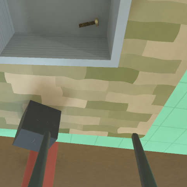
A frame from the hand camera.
Query: State the distance between the gripper fingertips and the bolt located at (89, 23). Use a full sentence.
Result: Distance from the claw tips to the bolt located at (89, 23) is estimated at 0.100m.
Query: Along the tool's pointing axis, how far past the tip is the block located at (37, 126)? Use a full sentence.
Result: Moving straight along its axis, the tool tip reaches the level of the block located at (37, 126) after 0.053m.
Query: Does the block located at (37, 126) lie on the left-hand or right-hand side of the gripper? Use a full sentence.
Result: Horizontally, the block located at (37, 126) is offset from the gripper to the left.
